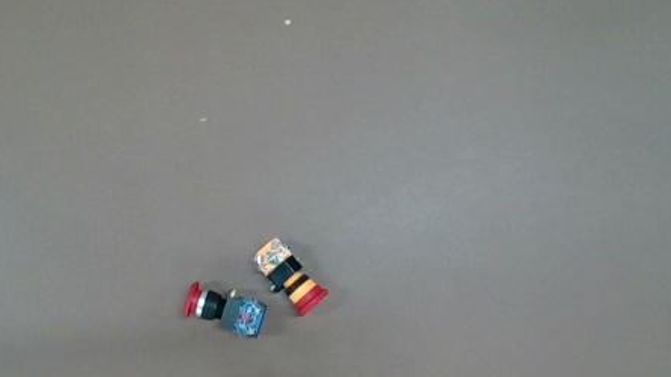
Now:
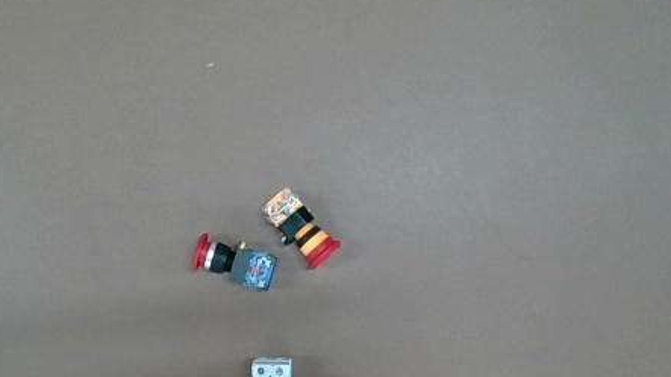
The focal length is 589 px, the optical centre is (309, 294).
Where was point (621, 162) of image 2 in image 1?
[600, 213]
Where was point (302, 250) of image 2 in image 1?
[290, 298]
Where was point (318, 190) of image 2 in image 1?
[307, 239]
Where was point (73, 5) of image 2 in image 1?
[71, 63]
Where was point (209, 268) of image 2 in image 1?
[200, 315]
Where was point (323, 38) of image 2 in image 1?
[311, 95]
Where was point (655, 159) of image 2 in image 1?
[632, 210]
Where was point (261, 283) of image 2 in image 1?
[250, 330]
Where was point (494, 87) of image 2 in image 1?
[476, 141]
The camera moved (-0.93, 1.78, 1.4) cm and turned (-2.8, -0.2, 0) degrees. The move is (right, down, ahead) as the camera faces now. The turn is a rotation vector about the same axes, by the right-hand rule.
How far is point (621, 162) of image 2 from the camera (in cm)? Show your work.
Match in image 1: (600, 213)
Lens distortion: small
Without the rotation = (600, 213) rotated by (2.8, 0.2, 0) degrees = (605, 183)
Parallax in y = 183 - 162 = 21 px
Pixels from centre = 183 - 294 = -111 px
Depth = (focal length * move down - pixels from centre * move ahead) / parallax = (589 * 1.78 - (-111) * 1.4) / 21 = (1048.42 - (-155.4)) / 21 = 1203.82 / 21 = 57.3 cm
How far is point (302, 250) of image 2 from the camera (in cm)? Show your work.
Match in image 1: (290, 298)
Lens distortion: small
Without the rotation = (290, 298) rotated by (2.8, 0.2, 0) degrees = (292, 269)
Parallax in y = 269 - 250 = 19 px
Pixels from centre = 269 - 294 = -25 px
Depth = (focal length * move down - pixels from centre * move ahead) / parallax = (589 * 1.78 - (-25) * 1.4) / 19 = (1048.42 - (-35)) / 19 = 1083.42 / 19 = 57.0 cm
